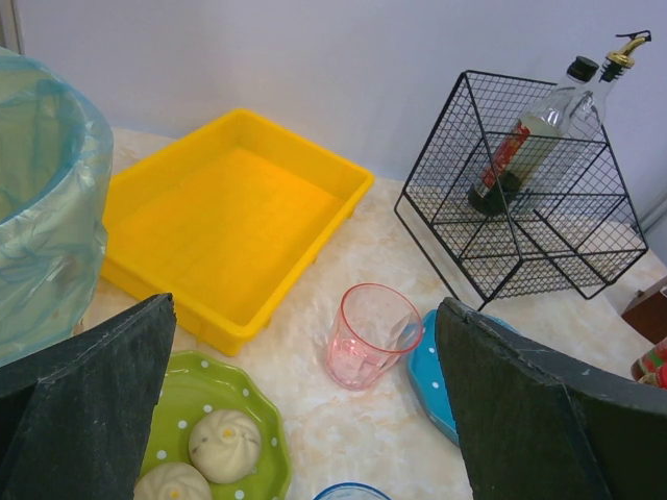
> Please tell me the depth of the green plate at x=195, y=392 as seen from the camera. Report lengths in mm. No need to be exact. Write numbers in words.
Four hundred five millimetres
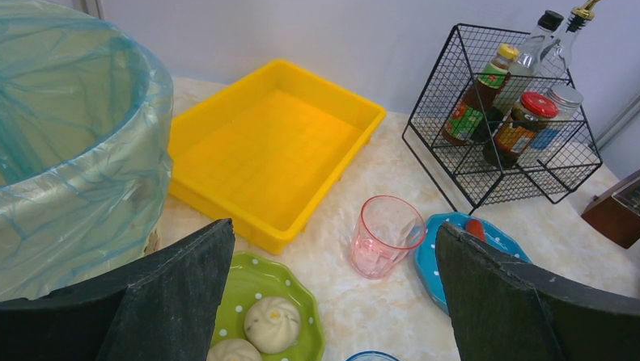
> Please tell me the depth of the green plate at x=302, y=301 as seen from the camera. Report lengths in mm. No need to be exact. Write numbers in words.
Four hundred five millimetres
